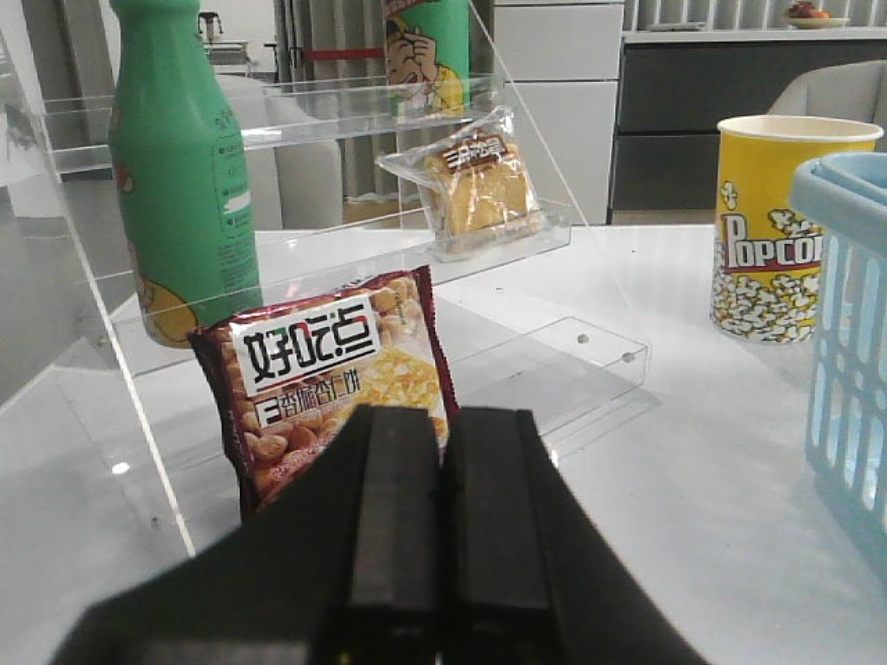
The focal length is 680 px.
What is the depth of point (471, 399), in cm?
50.8
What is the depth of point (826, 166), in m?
0.35
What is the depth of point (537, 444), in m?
0.10
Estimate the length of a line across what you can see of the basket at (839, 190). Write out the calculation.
Actual size ≈ 20.0 cm
Edge pixels: (839, 154), (839, 520)
Size in pixels = 520 - 154 = 366 px
